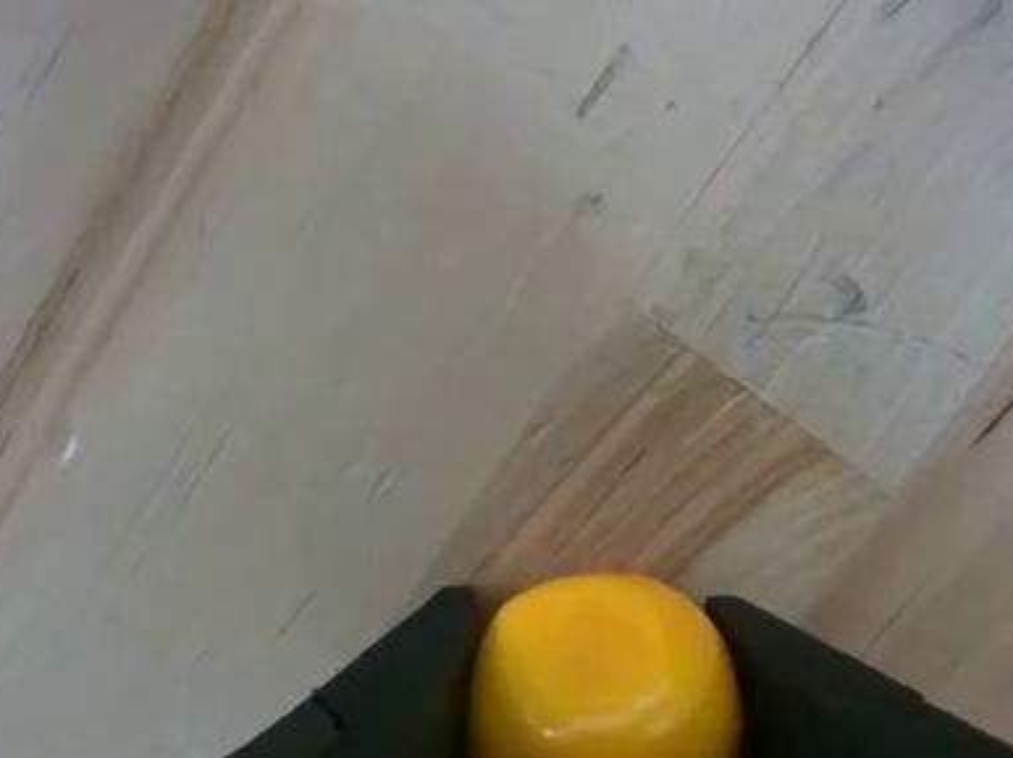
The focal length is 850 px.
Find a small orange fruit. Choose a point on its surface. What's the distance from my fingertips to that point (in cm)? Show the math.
Where the fingertips would meet: at (592, 628), depth ≈ 11.0 cm
Small orange fruit: at (604, 714), depth ≈ 7.8 cm
Ahead = object depth - fingertip depth = 7.8 - 11.0 = -3.2 cm
Right of the fingertips ≈ -0.2 cm
Down from the fingertips ≈ 0.3 cm
Distance = sqrt(ahead^2 + right^2 + down^2) = sqrt((-3.2)^2 + (-0.2)^2 + 0.3^2) = 3.2 cm
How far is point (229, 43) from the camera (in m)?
0.092
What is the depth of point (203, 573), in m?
0.104
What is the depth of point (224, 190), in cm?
9.5
